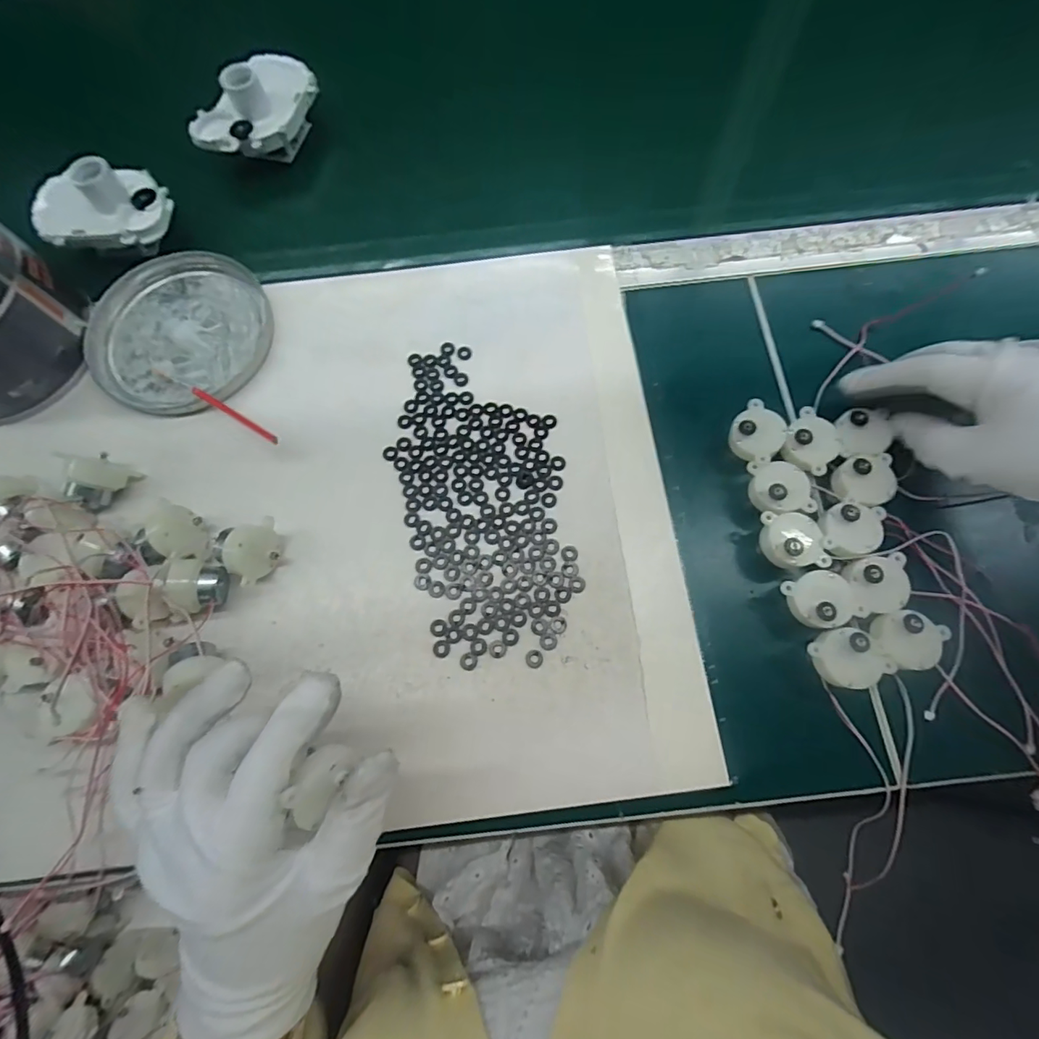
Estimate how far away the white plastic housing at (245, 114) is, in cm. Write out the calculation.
Edge pixels: (188, 123), (311, 123)
Physical size ≈ 10.1 cm
Size in the image = 311 - 188 = 123 px
Focal length ≈ 490 px
Distance = focal length × physical size / size in the image = 490 × 10.1 / 123 = 40.2 cm
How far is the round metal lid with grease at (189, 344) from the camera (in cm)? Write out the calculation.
Edge pixels: (83, 334), (273, 334)
Physical size ≈ 14.3 cm
Size in the image = 273 - 83 = 190 px
Distance = focal length × physical size / size in the image = 490 × 14.3 / 190 = 36.9 cm
